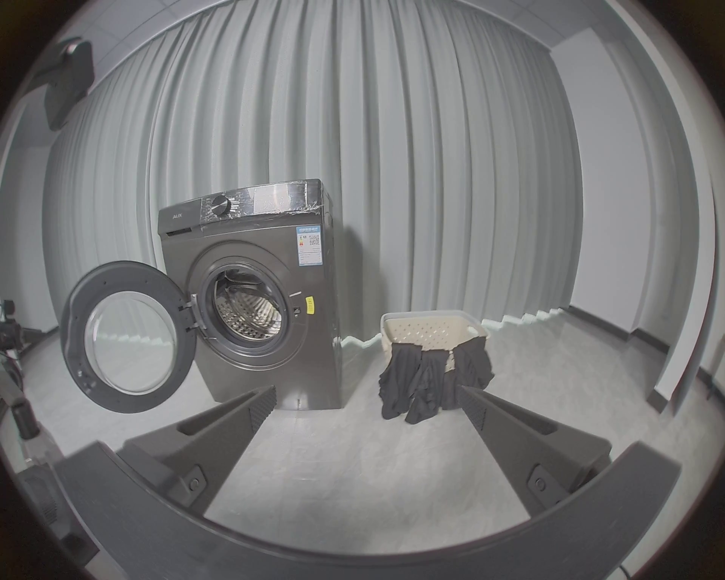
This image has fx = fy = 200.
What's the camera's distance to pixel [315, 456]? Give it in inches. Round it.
21
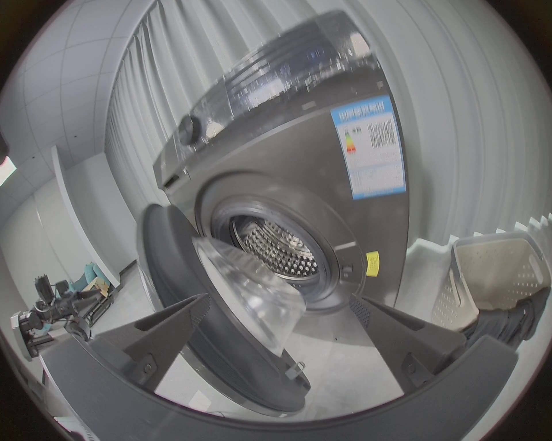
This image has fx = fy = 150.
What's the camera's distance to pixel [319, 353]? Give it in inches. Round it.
18
